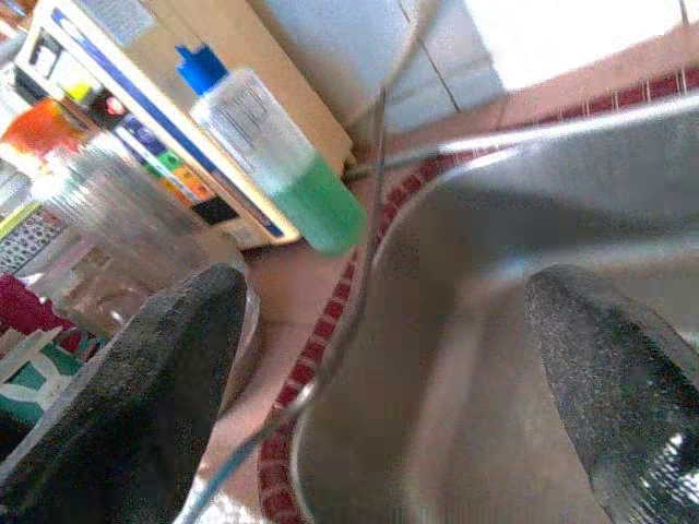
Of the spot at column 62, row 84 and the spot at column 84, row 326, the one nearer the lens is the spot at column 62, row 84.
The distance between the lens and the spot at column 526, row 474 is 332mm.
The spot at column 251, row 236 lies at a distance from the spot at column 62, row 84 of about 216mm.
A string stretched from the spot at column 223, row 307 to the spot at column 346, row 80 would measure 434mm.
In this image, the depth of the spot at column 569, row 247 is roughly 401mm.
